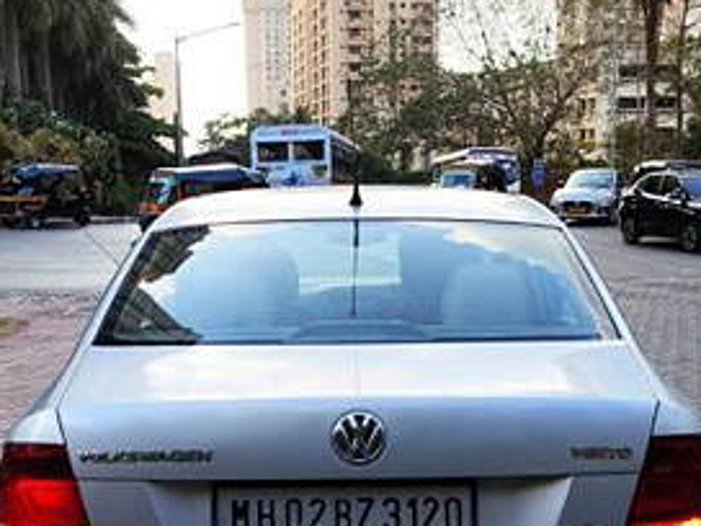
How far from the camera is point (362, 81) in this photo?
169ft

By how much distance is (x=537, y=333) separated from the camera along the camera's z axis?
2576mm

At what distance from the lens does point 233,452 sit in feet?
6.56

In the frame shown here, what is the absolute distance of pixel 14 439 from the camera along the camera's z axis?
217 cm

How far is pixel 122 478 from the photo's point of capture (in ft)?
6.67

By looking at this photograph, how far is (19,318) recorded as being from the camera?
34.8ft

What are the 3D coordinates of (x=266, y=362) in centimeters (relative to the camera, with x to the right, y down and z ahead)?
(-19, 23, 230)

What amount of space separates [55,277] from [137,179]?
115 ft

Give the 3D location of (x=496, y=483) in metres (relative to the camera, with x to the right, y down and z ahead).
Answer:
(0.30, 0.45, 2.03)

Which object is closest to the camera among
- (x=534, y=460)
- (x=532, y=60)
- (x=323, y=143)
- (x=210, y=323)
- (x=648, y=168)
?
(x=534, y=460)

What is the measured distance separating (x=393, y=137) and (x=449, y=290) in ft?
157

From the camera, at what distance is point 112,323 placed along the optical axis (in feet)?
8.76

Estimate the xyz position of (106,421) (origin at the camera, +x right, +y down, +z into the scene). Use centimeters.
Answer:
(-51, 33, 207)

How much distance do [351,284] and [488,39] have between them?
4267cm

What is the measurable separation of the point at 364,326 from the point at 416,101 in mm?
45821

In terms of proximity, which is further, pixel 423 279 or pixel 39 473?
pixel 423 279

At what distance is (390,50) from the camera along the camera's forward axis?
168ft

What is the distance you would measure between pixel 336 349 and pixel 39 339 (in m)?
7.51

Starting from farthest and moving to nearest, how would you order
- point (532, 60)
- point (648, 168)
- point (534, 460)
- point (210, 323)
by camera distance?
point (532, 60)
point (648, 168)
point (210, 323)
point (534, 460)

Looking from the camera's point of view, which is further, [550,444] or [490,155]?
[490,155]

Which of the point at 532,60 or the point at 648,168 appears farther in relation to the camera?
the point at 532,60

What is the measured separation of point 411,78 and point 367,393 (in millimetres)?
47923

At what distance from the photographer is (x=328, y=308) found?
2697 mm
